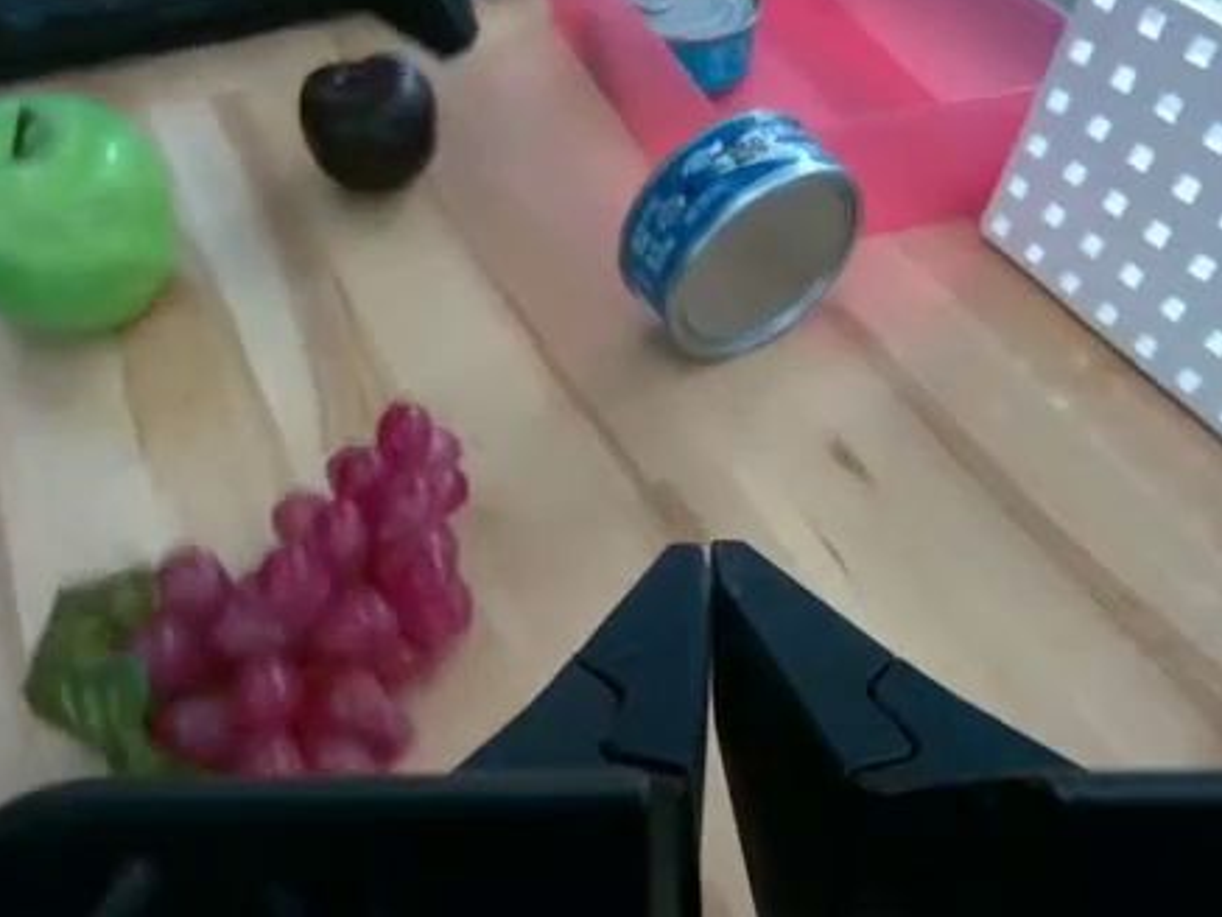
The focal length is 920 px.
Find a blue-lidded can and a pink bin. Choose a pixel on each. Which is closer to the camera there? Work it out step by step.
Blue-lidded can: at (739, 230), depth ≈ 29.4 cm
Pink bin: at (907, 40), depth ≈ 49.6 cm
Comparison: 29.4 < 49.6
Answer: blue-lidded can
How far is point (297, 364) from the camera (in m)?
0.336
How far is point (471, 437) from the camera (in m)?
0.319
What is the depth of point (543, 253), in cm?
38.2
